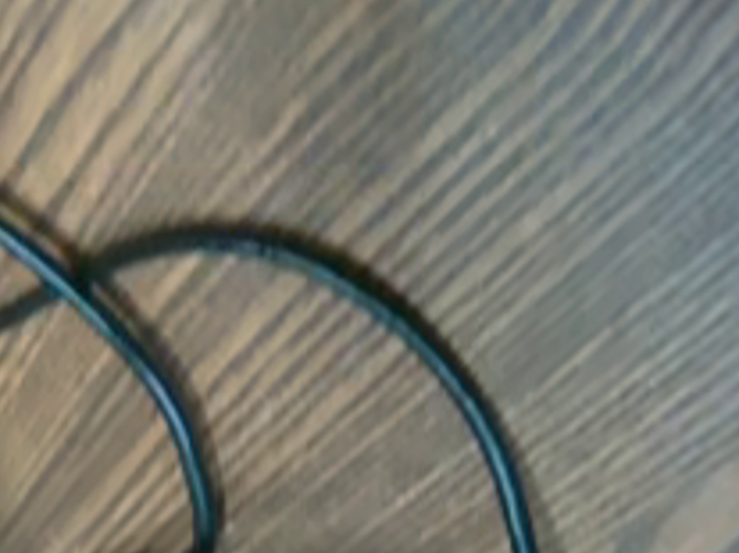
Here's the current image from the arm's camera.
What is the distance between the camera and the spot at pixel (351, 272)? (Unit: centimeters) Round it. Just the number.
20
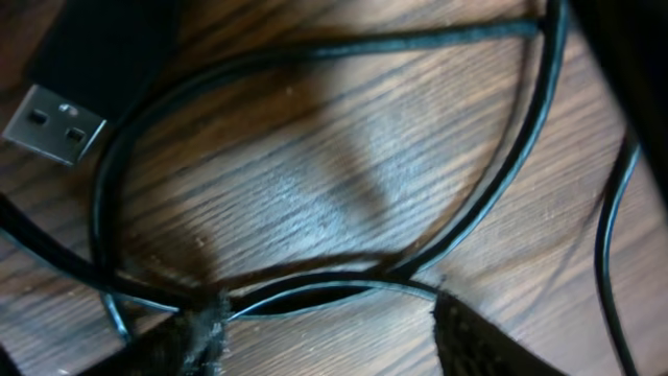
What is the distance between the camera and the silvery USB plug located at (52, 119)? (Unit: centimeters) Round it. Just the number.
6
